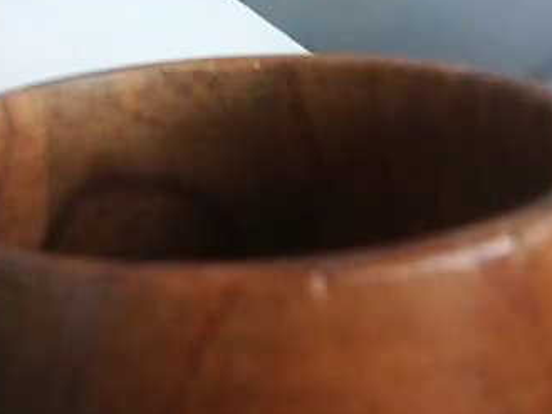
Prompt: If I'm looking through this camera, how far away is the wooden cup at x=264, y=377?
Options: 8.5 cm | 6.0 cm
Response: 6.0 cm

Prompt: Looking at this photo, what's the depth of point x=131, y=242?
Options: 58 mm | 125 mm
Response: 125 mm

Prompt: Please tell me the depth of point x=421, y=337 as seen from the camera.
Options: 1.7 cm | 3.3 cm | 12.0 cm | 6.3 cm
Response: 6.3 cm

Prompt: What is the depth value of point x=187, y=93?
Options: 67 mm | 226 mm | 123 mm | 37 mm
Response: 123 mm

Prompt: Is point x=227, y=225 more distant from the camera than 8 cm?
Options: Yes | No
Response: Yes

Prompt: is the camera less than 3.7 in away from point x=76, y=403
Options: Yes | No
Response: Yes

